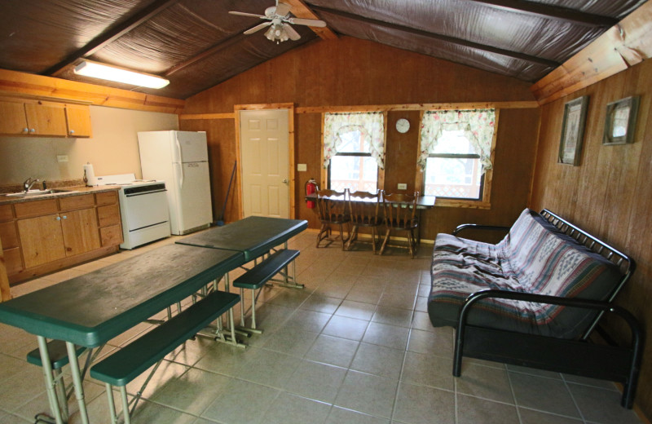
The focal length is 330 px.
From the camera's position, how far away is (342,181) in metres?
5.23

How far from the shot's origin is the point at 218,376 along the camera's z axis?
2.09 metres

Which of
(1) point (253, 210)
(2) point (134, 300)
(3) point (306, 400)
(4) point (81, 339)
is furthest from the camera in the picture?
(1) point (253, 210)

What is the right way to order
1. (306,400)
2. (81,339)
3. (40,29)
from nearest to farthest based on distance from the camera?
(81,339) → (306,400) → (40,29)

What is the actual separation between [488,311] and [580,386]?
72 cm

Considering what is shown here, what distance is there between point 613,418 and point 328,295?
7.00 ft

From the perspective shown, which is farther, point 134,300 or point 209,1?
point 209,1

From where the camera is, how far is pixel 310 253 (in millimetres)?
4488

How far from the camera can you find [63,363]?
161cm

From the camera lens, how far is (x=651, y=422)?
1.68 m

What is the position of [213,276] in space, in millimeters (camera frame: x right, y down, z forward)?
(-679, 388, 1975)

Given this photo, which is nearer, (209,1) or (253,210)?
(209,1)

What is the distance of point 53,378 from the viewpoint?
1586mm

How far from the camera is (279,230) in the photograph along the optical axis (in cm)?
286

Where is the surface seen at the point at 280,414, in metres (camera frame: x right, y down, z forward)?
(-0.25, 1.11, 1.79)

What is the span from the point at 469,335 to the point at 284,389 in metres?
1.18

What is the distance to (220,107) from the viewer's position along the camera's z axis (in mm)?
5734

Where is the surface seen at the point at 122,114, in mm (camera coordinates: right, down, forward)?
(-3099, -1485, 4969)

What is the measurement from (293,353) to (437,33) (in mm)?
3384

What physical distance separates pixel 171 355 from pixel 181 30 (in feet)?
11.5

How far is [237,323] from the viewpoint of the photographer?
2.70 metres

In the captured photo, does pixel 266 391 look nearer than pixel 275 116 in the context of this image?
Yes

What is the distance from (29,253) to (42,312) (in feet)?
9.24
